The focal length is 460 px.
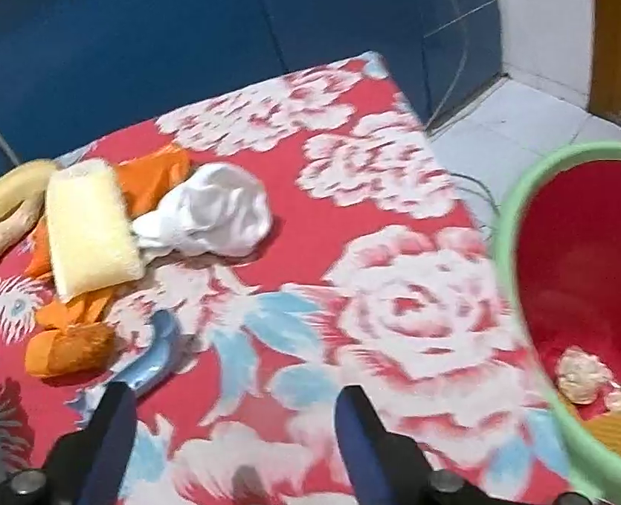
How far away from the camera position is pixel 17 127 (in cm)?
52.4

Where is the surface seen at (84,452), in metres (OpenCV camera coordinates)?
(-0.045, 0.041, 0.079)

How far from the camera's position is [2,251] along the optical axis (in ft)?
1.069

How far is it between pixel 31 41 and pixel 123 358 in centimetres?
50.1

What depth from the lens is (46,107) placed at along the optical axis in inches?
21.29

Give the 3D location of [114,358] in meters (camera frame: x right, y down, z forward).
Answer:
(-0.107, 0.059, 0.231)

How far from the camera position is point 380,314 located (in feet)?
0.708

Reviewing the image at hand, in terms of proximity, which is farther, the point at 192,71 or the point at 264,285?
the point at 192,71

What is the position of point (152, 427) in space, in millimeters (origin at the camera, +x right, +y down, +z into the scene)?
(-74, 84, 198)

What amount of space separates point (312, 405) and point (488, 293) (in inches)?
3.88

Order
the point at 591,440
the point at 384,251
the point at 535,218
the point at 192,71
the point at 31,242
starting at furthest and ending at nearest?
the point at 192,71
the point at 31,242
the point at 535,218
the point at 384,251
the point at 591,440

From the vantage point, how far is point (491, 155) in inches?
42.34

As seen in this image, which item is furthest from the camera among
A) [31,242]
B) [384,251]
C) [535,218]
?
[31,242]

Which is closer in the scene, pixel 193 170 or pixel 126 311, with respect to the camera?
pixel 126 311

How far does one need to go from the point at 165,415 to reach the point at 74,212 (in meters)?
0.138

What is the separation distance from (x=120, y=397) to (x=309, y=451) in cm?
10.0

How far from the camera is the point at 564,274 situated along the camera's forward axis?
1.140 feet

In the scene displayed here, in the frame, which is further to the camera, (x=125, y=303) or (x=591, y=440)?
(x=125, y=303)

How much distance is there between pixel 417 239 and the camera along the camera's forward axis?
240 millimetres

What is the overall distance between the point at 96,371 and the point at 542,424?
22.6cm

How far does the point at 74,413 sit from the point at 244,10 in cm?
66.3

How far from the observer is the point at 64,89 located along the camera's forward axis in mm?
545

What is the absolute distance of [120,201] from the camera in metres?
0.263
